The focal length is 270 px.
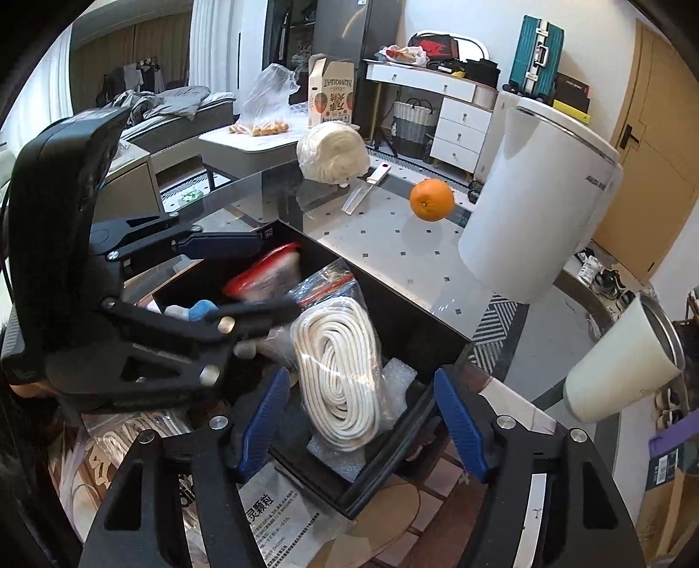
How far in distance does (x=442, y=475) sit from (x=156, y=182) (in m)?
0.815

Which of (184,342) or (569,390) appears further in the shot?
(569,390)

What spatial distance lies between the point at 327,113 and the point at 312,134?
75.9 cm

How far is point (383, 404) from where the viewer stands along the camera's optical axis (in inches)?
5.77

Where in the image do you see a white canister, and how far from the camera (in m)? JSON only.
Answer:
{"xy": [542, 206], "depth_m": 0.211}

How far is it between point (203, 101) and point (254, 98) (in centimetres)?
86.3

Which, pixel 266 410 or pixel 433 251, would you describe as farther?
pixel 433 251

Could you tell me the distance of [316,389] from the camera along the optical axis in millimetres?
149

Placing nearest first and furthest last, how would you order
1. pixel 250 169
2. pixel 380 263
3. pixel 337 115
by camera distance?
1. pixel 380 263
2. pixel 250 169
3. pixel 337 115

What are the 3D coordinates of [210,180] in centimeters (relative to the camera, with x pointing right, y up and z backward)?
(-74.8, 60.0, -106.5)

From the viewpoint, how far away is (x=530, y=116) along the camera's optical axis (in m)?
0.171

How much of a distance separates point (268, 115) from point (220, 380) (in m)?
1.201

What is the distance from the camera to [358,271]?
0.178 metres

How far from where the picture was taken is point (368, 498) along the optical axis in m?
0.090

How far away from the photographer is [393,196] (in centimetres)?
41.5

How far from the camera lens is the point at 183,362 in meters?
0.090

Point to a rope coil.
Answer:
(341,372)

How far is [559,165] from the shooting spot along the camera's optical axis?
0.174 meters

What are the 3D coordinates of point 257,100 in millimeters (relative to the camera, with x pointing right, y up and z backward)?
(-427, 826, -803)
